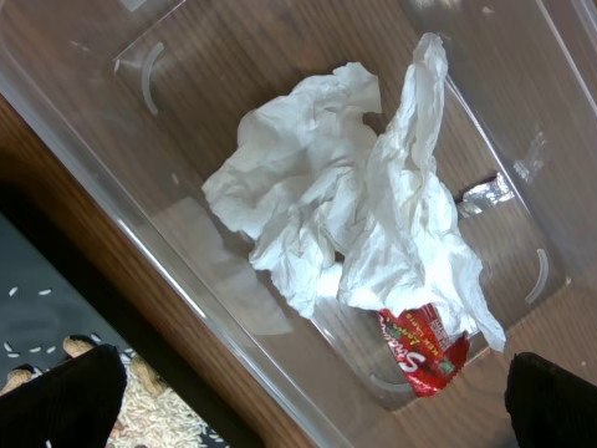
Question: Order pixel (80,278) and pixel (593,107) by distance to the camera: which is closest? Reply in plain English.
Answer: Closer: pixel (593,107)

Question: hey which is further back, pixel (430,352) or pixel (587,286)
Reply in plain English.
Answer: Probably pixel (587,286).

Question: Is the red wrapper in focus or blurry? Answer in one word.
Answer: Focused

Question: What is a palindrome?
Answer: A palindrome is a word or phrase that reads the same forwards and backwards.

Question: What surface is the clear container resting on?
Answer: It is resting on a brown surface with a wood-grain look.

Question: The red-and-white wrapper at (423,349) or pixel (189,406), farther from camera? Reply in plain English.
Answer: The farther one is pixel (189,406).

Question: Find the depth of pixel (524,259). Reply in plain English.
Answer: Its depth is about 26.6 cm.

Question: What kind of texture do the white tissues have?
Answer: Crumpled and wrinkled

